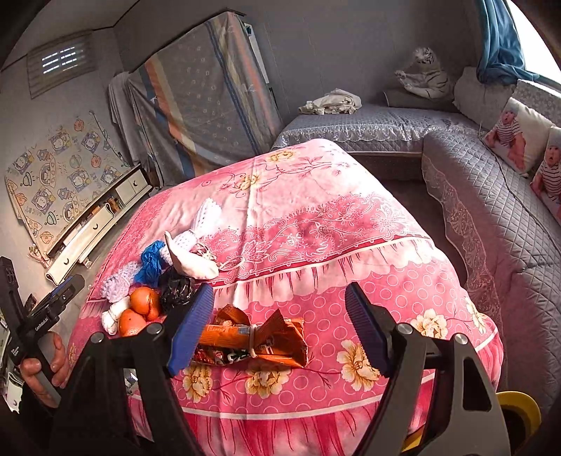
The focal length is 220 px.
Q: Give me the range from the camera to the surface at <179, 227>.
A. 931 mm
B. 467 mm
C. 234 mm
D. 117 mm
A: B. 467 mm
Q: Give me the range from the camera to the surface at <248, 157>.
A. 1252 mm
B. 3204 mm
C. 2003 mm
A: C. 2003 mm
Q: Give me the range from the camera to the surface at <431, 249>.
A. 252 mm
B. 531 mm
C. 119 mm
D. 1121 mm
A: A. 252 mm
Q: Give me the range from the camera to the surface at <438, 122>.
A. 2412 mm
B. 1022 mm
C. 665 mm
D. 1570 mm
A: B. 1022 mm
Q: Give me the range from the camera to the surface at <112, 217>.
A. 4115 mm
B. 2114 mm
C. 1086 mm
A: B. 2114 mm
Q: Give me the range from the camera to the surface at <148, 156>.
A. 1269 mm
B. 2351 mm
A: B. 2351 mm
